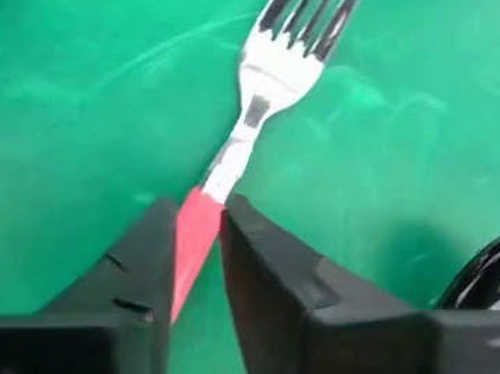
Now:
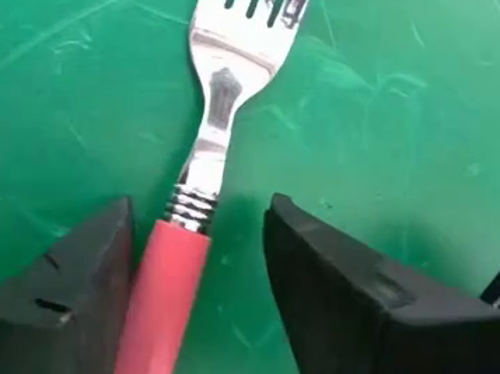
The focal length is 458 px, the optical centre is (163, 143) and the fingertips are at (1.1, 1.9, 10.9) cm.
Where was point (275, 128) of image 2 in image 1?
[307, 135]
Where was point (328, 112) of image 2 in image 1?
[352, 125]
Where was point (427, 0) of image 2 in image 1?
[452, 35]
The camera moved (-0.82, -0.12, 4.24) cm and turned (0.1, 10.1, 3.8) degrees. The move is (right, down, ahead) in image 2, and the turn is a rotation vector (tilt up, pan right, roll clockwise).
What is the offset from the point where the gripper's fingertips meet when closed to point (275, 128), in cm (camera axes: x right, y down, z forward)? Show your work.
In image 1: (307, 135)
Lens distortion: small
Without the rotation = (307, 135) rotated by (-0.1, -10.1, -3.8) degrees = (221, 130)
Shift in x = 221 - 275 = -54 px
Pixels from centre = 221 - 163 = 58 px
Depth = (focal length · move right - pixels from centre · move ahead) / shift = (458 · (-0.82) - 58 · 4.24) / (-54) = (-375.56 - 245.92) / (-54) = -621.48 / (-54) = 11.5 cm
Right of the camera = (x - centre x) · depth / focal length = (275 - 163) · 11.5 / 458 = 2.8 cm
Down from the camera = (y - centre y) · depth / focal length = (128 - 143) · 11.5 / 458 = -0.4 cm
Offset = (right, down, depth) - fingertips = (2.8, -0.4, 11.5) - (1.1, 1.9, 10.9) = (1.7, -2.3, 0.6) cm
Would closing now pinch that exact spot? no
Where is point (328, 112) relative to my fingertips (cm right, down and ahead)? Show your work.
In image 1: (352, 125)
Lens distortion: small
Without the rotation = (352, 125) rotated by (-0.1, -10.1, -3.8) degrees = (262, 118)
Shift in x = 262 - 328 = -66 px
Pixels from centre = 262 - 163 = 99 px
Depth = (focal length · move right - pixels from centre · move ahead) / shift = (458 · (-0.82) - 99 · 4.24) / (-66) = (-375.56 - 419.76) / (-66) = -795.32 / (-66) = 12.1 cm
Right of the camera = (x - centre x) · depth / focal length = (328 - 163) · 12.1 / 458 = 4.4 cm
Down from the camera = (y - centre y) · depth / focal length = (112 - 143) · 12.1 / 458 = -0.8 cm
Offset = (right, down, depth) - fingertips = (4.4, -0.8, 12.1) - (1.1, 1.9, 10.9) = (3.3, -2.7, 1.2) cm
Would closing now pinch that exact spot? no
